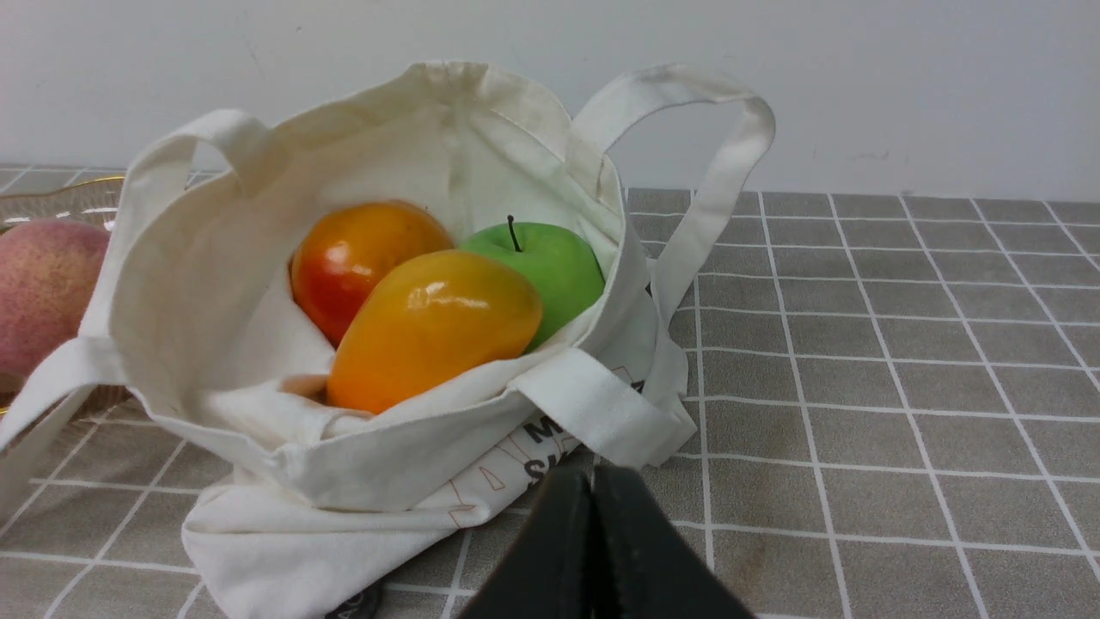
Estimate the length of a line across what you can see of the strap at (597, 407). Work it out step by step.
True size ≈ 2.4 cm
Edge pixels: (577, 437), (618, 378)
Size in pixels = √((618 - 577)² + (437 - 378)²) = 72 px
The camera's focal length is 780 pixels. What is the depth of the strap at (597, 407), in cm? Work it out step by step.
Distance from the camera = focal length × true size / size in pixels = 780 × 2.4 / 72 = 26.0 cm
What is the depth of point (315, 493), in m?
0.281
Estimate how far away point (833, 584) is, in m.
0.296
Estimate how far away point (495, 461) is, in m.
0.316
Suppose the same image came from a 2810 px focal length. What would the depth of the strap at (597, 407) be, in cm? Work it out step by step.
Distance from the camera = focal length × true size / size in pixels = 2810 × 2.4 / 72 = 93.7 cm
